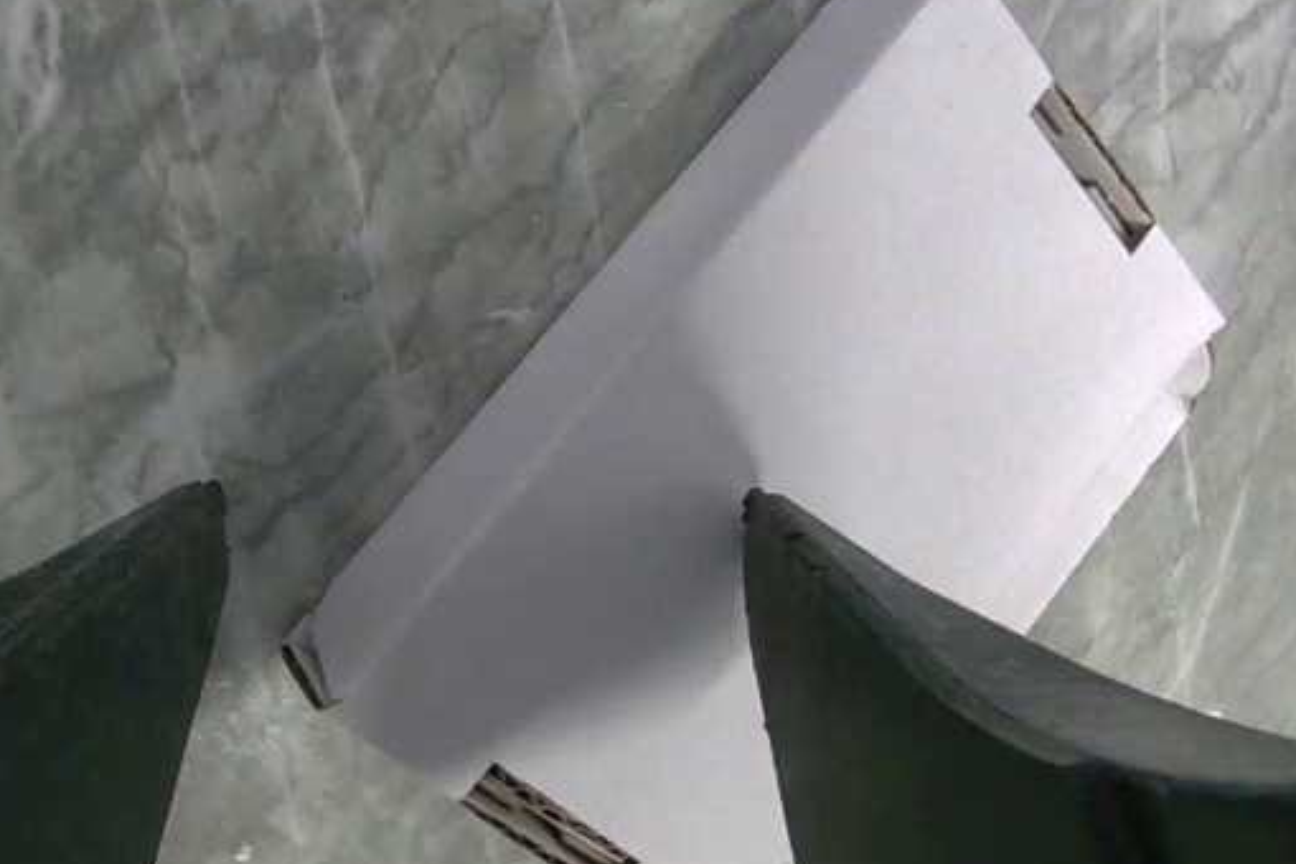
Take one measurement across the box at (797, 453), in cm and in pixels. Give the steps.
Actual size ≈ 12.9 cm
Edges: (506, 832), (1069, 102)
Apparent size = √((1069 − 506)² + (832 − 102)²) = 922 px
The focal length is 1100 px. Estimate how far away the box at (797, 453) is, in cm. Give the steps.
Distance = focal length × actual size ÷ apparent size = 1100 × 12.9 ÷ 922 = 15.4 cm
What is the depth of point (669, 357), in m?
0.144
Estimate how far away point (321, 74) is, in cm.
14.7
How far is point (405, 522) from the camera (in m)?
0.157
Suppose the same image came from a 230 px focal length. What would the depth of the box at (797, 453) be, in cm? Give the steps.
Distance = focal length × actual size ÷ apparent size = 230 × 12.9 ÷ 922 = 3.2 cm
